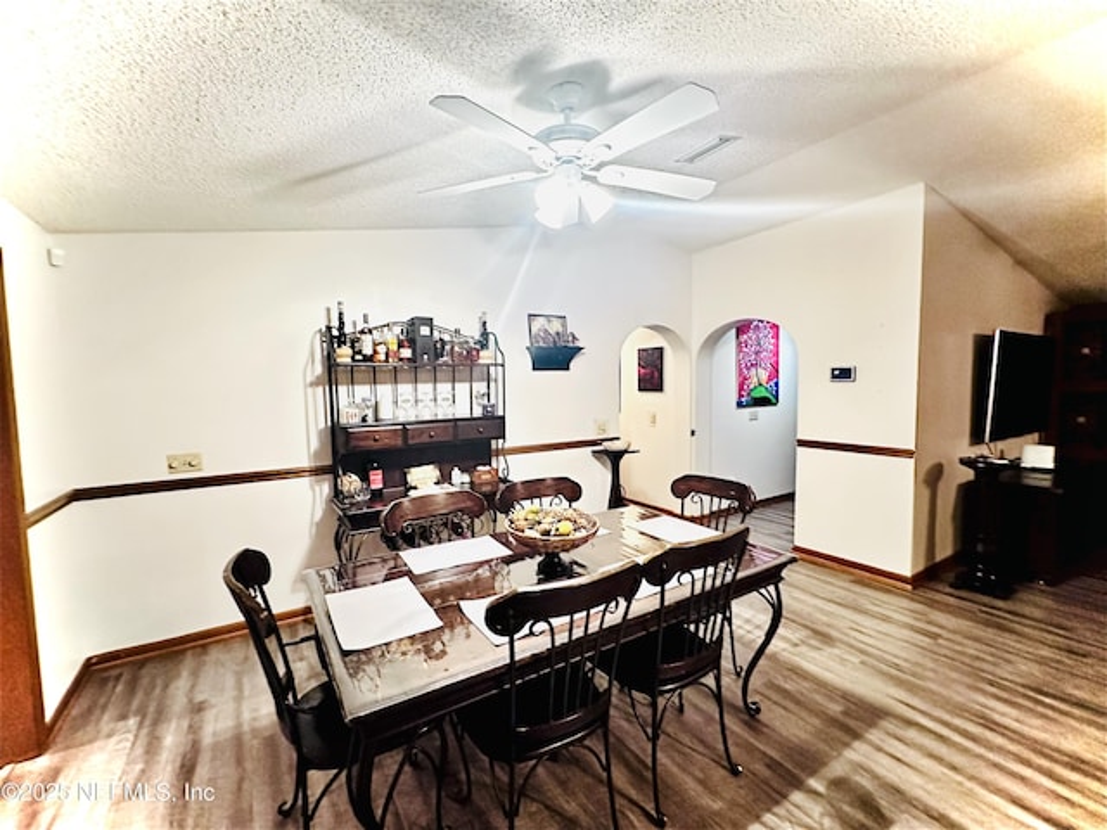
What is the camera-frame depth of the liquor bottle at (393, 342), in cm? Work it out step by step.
Edges: (391, 325), (393, 363)
Physical size parallel to the image plane ≈ 23.8 cm
Apparent size = √((393 - 391)² + (363 - 325)²) = 38 px
Focal length ≈ 530 px
Distance from the camera = focal length × physical size / apparent size = 530 × 23.8 / 38 = 331.9 cm
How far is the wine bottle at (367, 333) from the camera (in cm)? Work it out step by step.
Edges: (367, 313), (366, 360)
Physical size parallel to the image plane ≈ 29.6 cm
Apparent size = √((367 - 366)² + (360 - 313)²) = 47 px
Distance from the camera = focal length × physical size / apparent size = 530 × 29.6 / 47 = 333.8 cm
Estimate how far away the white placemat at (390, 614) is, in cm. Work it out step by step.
Edges: (333, 630), (432, 607)
Physical size parallel to the image plane ≈ 33.7 cm
Apparent size = √((432 - 333)² + (630 - 607)²) = 102 px
Distance from the camera = focal length × physical size / apparent size = 530 × 33.7 / 102 = 175.1 cm
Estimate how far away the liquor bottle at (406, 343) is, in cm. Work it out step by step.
Edges: (405, 328), (405, 362)
Physical size parallel to the image plane ≈ 22.4 cm
Apparent size = 362 - 328 = 34 px
Distance from the camera = focal length × physical size / apparent size = 530 × 22.4 / 34 = 349.2 cm
